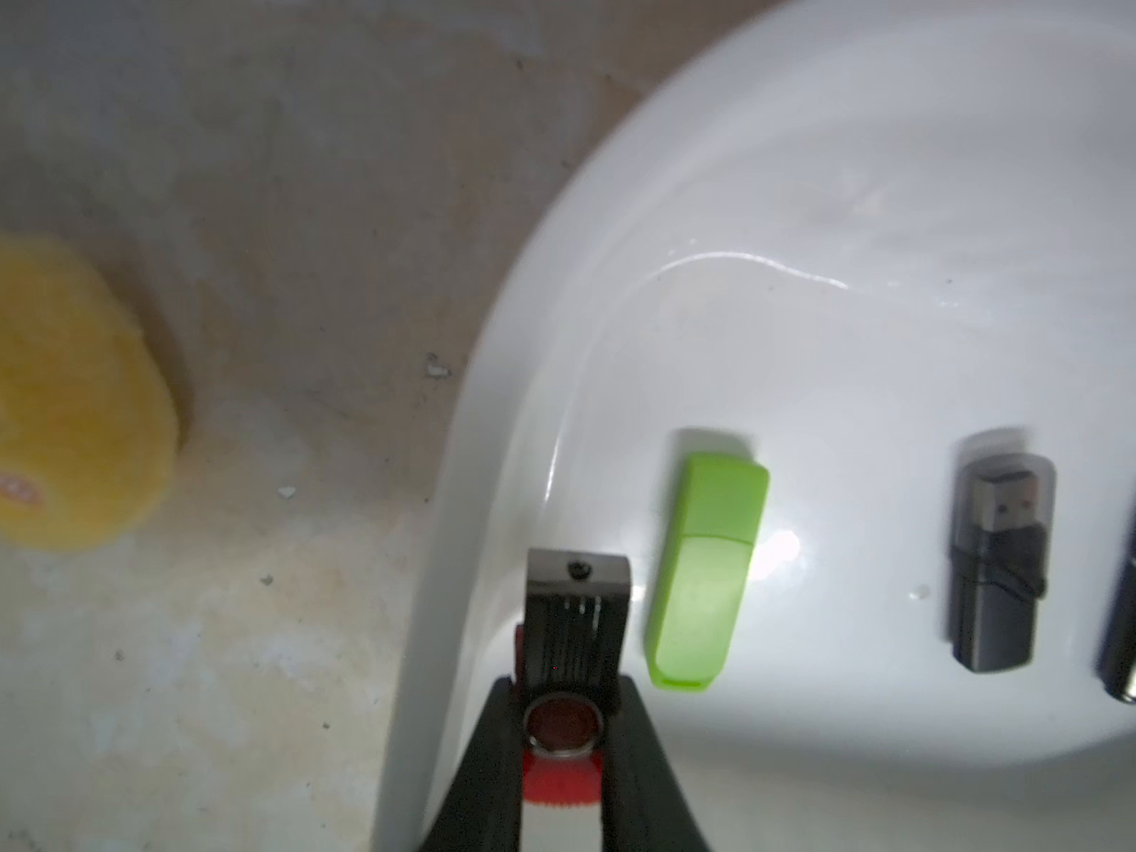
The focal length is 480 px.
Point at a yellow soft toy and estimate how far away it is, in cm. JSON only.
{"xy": [40, 397], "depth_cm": 8.1}
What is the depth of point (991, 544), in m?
0.113
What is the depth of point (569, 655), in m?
0.078
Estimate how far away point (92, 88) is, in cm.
9.0
